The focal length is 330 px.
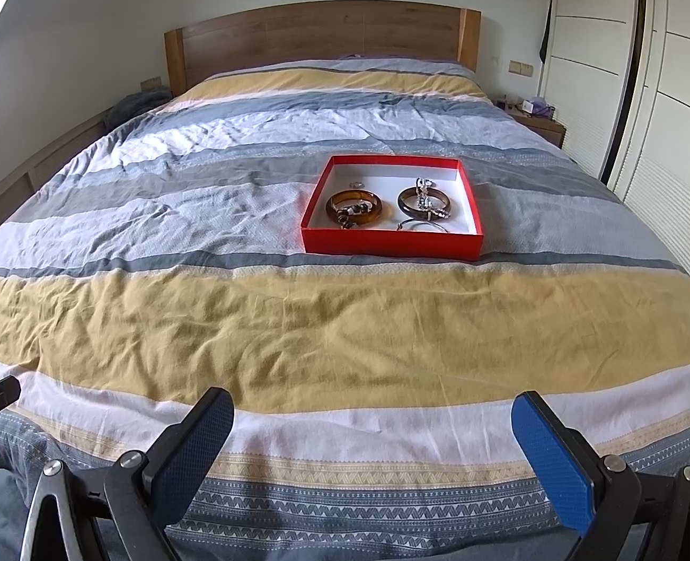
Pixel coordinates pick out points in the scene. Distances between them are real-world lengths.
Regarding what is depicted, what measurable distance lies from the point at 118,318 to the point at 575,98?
82.61 inches

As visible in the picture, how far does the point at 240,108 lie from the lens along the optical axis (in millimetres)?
1066

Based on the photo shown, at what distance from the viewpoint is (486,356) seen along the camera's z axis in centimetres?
26.2

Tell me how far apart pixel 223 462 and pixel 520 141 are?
0.94 m

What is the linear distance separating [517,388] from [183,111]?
1570mm

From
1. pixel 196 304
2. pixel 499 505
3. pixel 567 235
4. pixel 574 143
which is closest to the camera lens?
pixel 499 505

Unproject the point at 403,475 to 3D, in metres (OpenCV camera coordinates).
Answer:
(0.036, 0.125, 0.181)

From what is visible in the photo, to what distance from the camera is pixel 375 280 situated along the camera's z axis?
1.110 feet

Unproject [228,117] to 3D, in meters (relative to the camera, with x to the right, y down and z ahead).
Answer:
(-0.414, -0.565, 0.985)

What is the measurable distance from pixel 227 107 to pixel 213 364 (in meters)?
1.18

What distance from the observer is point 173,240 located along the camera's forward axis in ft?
1.35

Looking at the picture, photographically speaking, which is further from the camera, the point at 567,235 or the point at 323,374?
the point at 567,235

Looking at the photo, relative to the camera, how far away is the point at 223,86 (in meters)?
1.32

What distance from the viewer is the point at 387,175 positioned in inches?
20.15

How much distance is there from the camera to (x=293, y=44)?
150.5 centimetres

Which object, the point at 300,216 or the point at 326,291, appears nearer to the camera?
the point at 326,291

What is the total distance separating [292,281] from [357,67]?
1472 millimetres

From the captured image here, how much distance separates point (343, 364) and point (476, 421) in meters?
0.12

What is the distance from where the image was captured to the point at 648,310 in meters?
0.28

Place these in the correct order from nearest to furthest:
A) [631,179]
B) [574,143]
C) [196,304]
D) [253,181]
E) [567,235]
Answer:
[196,304]
[567,235]
[253,181]
[631,179]
[574,143]

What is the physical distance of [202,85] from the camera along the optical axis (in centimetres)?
134.5

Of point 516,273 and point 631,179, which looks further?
point 631,179

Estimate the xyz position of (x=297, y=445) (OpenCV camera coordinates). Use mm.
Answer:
(-35, 114, 205)
